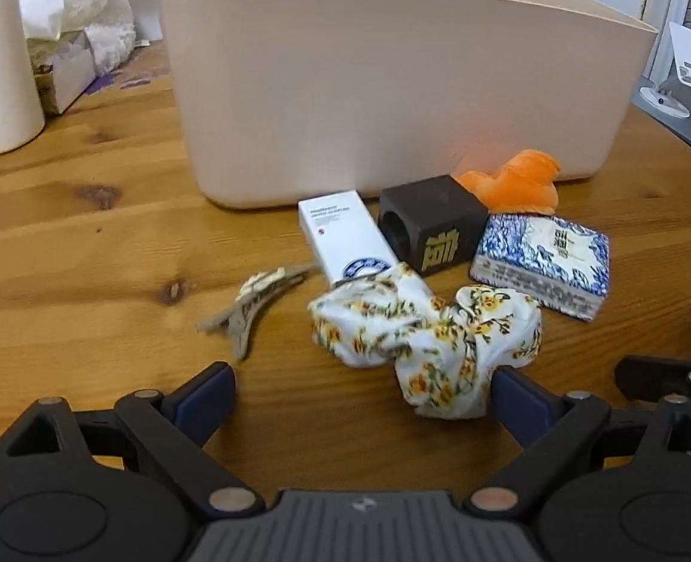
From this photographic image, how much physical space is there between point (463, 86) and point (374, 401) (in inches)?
5.69

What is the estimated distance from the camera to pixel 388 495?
0.207 ft

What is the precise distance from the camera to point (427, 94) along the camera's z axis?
190 millimetres

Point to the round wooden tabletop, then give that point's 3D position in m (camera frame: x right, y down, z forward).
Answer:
(53,243), at (-0.165, -0.019, 0.213)

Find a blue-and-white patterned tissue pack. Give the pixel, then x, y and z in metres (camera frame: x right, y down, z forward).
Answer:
[542, 264], at (0.086, -0.007, 0.182)

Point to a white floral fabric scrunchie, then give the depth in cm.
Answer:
[424, 336], 14.4 cm

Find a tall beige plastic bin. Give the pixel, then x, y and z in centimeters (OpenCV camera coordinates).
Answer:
(400,94), at (2.4, -8.3, 18.7)

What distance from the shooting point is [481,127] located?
21.2 cm

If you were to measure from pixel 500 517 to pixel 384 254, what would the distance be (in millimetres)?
141

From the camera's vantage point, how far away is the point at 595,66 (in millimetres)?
193

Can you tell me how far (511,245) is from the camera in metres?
0.19

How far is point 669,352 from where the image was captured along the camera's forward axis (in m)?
0.17

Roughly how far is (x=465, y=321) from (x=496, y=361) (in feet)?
0.06

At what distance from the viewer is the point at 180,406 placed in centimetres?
10.7

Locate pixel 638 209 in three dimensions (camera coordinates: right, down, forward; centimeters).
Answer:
(19.9, -4.7, 25.6)

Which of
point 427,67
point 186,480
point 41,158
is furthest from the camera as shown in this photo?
point 41,158

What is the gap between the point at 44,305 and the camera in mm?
182

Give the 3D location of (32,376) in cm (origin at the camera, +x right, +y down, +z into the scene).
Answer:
(-13.4, 4.2, 15.4)

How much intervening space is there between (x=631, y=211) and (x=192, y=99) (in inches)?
10.76

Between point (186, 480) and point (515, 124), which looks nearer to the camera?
point (186, 480)
